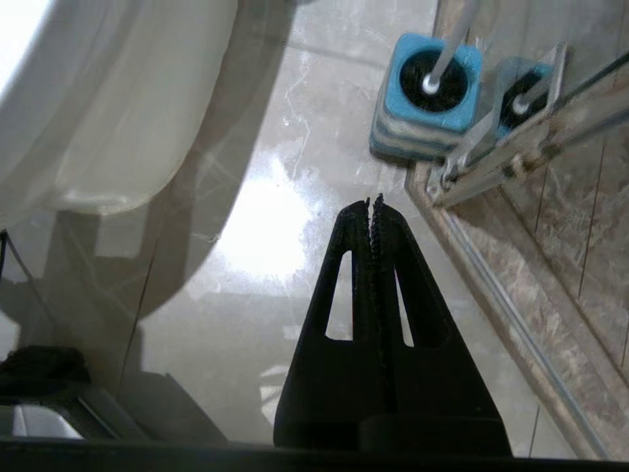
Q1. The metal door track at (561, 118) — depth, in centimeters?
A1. 27.4

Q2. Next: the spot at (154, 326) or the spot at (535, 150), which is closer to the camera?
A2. spot at (535, 150)

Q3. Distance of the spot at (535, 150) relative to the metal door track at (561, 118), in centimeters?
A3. 4.1

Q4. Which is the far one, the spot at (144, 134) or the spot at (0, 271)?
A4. spot at (0, 271)

